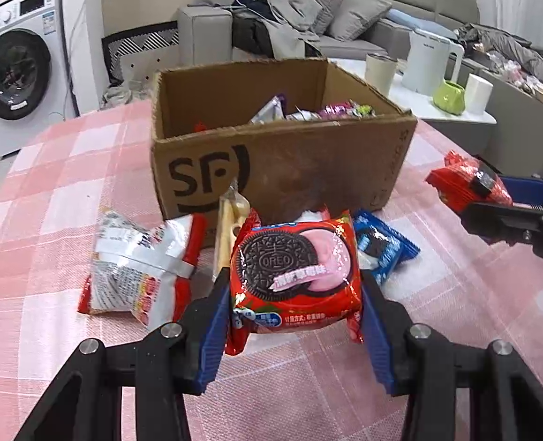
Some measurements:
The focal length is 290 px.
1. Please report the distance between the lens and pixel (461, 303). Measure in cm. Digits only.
24.8
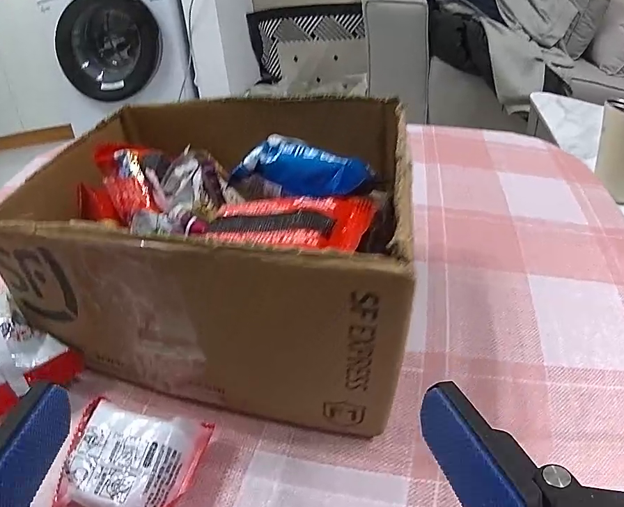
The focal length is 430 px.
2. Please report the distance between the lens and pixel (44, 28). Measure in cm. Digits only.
159.3
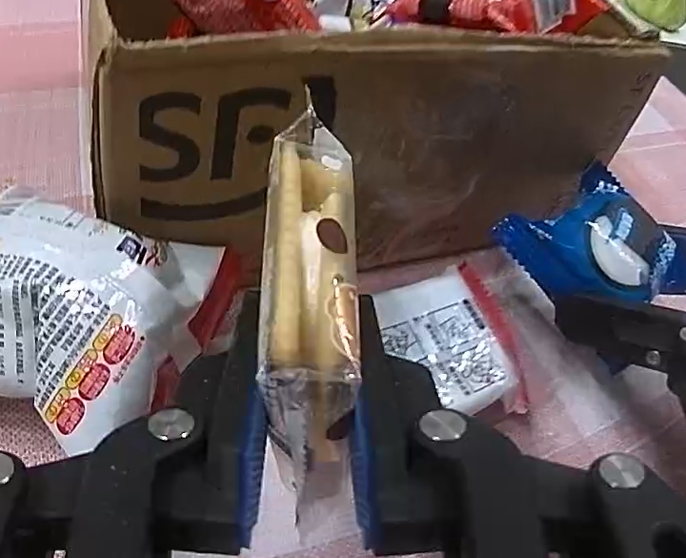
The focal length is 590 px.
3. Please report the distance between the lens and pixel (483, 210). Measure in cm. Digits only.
28.3
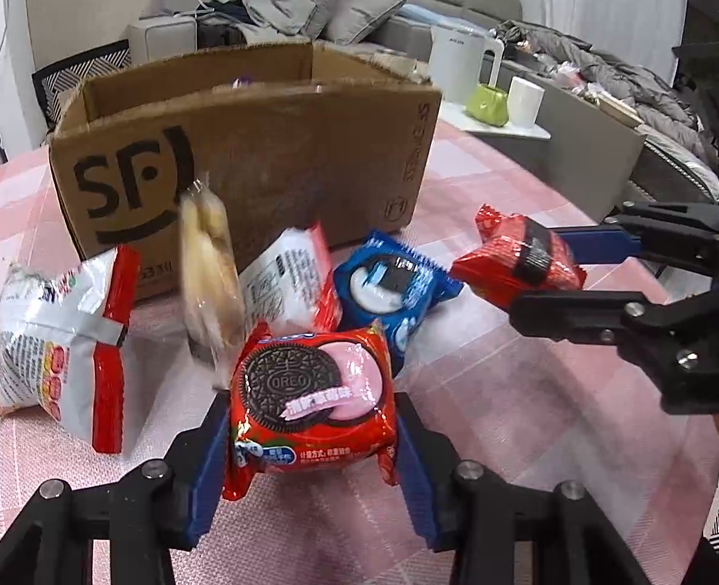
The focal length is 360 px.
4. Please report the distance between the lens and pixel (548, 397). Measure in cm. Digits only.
21.5
